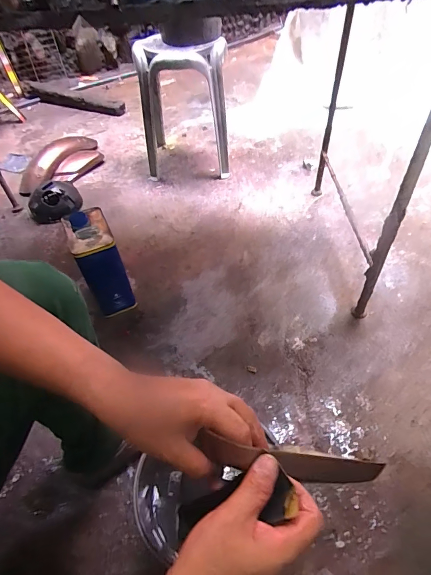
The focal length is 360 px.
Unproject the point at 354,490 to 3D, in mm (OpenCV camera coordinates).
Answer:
(272, 397, 678)

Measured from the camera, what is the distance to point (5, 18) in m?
0.546

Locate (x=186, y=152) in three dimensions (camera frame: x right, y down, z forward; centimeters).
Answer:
(-12.4, -57.2, 152.9)

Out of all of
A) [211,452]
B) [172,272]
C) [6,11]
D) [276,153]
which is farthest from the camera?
[276,153]

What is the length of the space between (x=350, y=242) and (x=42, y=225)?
3.589 feet

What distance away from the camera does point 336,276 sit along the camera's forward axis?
1039 mm

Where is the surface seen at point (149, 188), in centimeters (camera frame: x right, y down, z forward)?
(-25.3, -38.2, 139.4)

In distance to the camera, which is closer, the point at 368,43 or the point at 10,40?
the point at 368,43

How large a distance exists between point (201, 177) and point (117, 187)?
34.4 centimetres

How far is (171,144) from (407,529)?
152.3 centimetres

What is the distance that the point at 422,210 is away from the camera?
117.8cm

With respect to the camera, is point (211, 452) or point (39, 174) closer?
point (211, 452)

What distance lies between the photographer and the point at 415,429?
746 mm

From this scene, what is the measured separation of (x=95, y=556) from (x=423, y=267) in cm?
109.4

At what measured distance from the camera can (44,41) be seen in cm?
193.3

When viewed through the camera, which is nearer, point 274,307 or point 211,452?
point 211,452

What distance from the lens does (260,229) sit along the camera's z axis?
3.819 feet

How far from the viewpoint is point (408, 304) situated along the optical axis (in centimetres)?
96.3

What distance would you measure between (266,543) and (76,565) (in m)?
0.597

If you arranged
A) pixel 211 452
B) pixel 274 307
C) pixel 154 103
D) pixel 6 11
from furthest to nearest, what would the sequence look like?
pixel 154 103 → pixel 274 307 → pixel 6 11 → pixel 211 452

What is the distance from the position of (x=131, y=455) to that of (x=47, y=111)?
183.9 cm

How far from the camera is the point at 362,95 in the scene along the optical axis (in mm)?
1363

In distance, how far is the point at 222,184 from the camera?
131.8 cm
